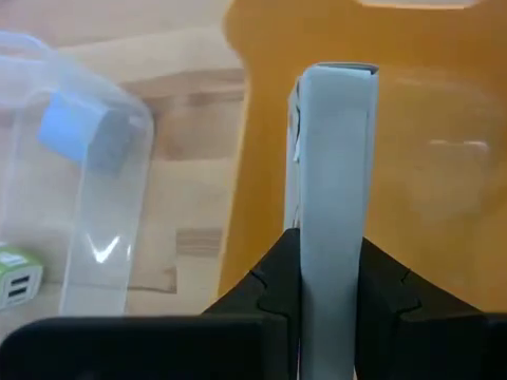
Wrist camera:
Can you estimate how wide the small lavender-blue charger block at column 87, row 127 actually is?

It measures about 4.7 cm.

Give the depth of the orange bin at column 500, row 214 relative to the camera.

I'd estimate 17.8 cm.

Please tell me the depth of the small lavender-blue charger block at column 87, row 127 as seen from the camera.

25.0 cm from the camera.

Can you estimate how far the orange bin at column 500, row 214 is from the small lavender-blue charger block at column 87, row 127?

It's about 27.6 cm.

